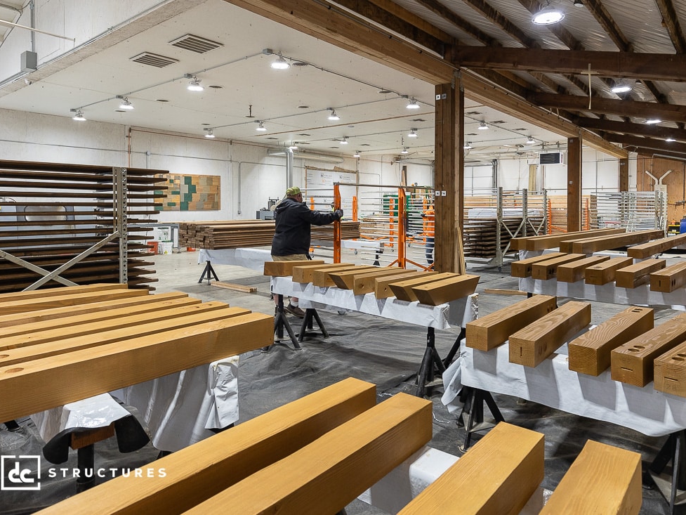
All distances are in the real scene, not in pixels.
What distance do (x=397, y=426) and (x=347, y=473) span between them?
0.18 metres

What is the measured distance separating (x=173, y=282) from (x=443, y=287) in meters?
7.80

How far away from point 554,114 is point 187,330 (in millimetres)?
12122

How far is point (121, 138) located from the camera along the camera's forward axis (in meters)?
14.7

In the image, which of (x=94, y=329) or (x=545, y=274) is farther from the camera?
(x=545, y=274)

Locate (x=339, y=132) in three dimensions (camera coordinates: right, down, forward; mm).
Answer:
(-106, -4093, 15747)

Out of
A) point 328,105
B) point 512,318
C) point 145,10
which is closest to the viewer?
point 512,318

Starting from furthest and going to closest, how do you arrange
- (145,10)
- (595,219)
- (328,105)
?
(595,219) > (328,105) > (145,10)

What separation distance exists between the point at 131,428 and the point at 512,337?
1.57 meters

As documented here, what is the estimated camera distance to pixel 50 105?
11.9m

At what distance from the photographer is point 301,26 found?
5.63m

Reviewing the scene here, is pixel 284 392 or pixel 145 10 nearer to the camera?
pixel 284 392

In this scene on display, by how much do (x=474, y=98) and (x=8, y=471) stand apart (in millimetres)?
8787

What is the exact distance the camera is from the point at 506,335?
7.90 feet

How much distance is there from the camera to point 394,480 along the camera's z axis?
1.12 metres

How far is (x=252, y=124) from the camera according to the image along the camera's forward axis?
46.9 feet

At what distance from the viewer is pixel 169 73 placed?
9074 millimetres

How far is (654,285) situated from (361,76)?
23.5ft

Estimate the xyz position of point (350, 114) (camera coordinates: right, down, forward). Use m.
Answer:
(0.21, -3.78, 12.70)

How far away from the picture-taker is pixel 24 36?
869cm

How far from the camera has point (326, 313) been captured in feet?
23.5

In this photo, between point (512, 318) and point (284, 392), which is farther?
point (284, 392)

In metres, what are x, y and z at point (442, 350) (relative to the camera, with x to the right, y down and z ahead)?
(1.08, 1.00, 5.15)
